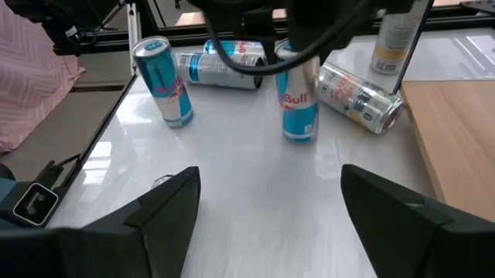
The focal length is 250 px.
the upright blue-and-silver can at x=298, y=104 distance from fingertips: 0.209 m
